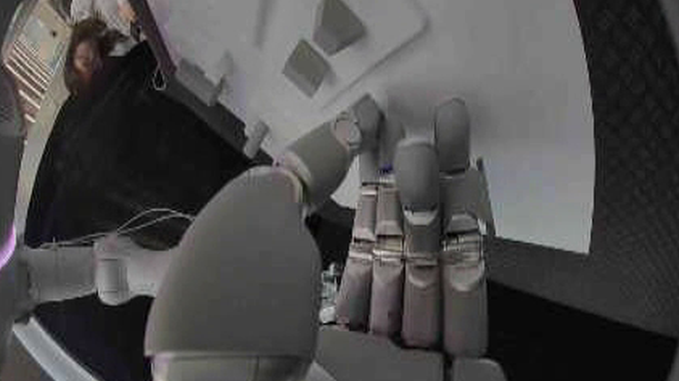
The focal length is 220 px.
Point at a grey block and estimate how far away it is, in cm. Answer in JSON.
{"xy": [338, 26], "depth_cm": 7.6}
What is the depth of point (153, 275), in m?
0.340
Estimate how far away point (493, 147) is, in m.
0.097
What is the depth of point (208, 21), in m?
0.138
